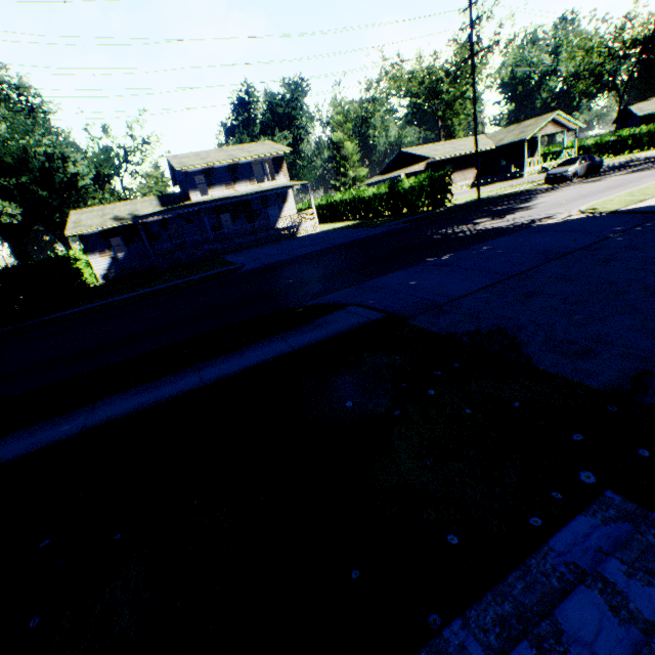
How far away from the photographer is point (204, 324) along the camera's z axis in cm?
927

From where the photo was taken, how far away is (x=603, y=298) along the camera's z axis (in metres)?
5.53

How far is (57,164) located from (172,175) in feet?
35.1

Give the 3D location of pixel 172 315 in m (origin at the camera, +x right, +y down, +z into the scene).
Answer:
(-5.27, -0.40, 11.13)

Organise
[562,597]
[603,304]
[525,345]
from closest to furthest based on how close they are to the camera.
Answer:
[562,597]
[525,345]
[603,304]

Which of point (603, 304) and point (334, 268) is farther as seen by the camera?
point (334, 268)

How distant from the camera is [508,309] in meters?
5.91

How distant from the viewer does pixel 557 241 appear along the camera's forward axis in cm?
945

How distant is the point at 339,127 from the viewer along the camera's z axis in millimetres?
65938

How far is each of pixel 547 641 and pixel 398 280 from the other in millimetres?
8064

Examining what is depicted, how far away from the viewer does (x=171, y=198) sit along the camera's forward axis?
3356 cm

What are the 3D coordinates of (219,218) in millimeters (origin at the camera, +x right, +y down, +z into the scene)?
(-10828, -10931, 32844)

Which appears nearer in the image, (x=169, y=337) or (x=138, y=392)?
(x=138, y=392)

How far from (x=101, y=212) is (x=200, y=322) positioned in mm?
29867

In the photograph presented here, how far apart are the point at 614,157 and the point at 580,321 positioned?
55195mm

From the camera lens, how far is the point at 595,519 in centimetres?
216

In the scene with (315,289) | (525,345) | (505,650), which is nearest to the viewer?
(505,650)

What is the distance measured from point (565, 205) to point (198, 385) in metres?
17.9

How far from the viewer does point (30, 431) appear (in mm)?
5211

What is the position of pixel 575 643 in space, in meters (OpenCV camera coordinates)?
(1.14, 1.44, 1.50)

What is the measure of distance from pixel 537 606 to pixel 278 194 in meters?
37.0

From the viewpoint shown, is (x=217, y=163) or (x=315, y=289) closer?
(x=315, y=289)

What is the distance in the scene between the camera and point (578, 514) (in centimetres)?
221
